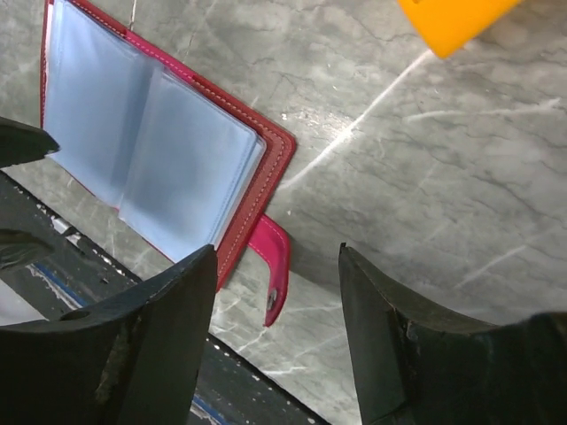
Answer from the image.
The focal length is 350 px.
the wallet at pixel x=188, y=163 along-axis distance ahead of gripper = 4.8 cm
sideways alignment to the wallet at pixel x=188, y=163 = left: 4.6 cm
